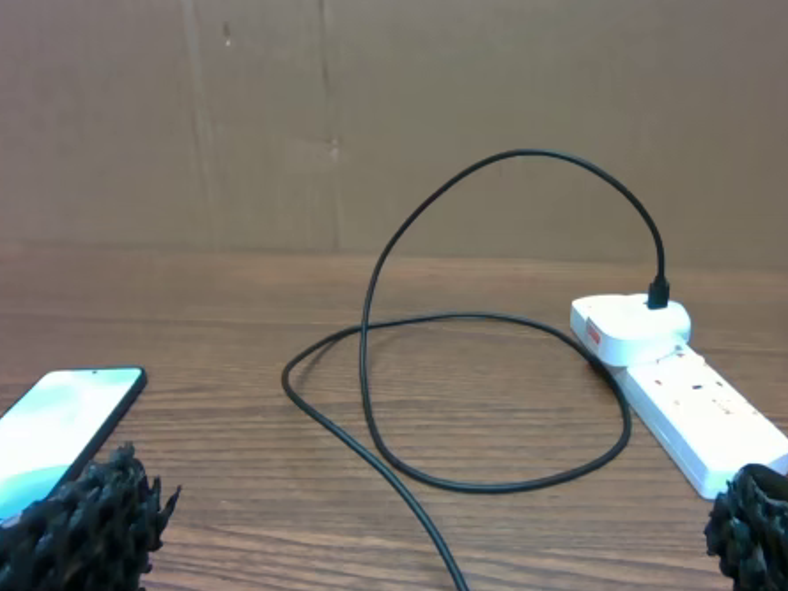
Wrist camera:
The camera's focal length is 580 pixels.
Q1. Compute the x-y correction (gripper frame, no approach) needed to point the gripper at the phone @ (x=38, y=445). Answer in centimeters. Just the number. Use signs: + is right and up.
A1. -26.0, -17.0

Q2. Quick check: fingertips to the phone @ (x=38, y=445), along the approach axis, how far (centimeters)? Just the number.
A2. 20.7

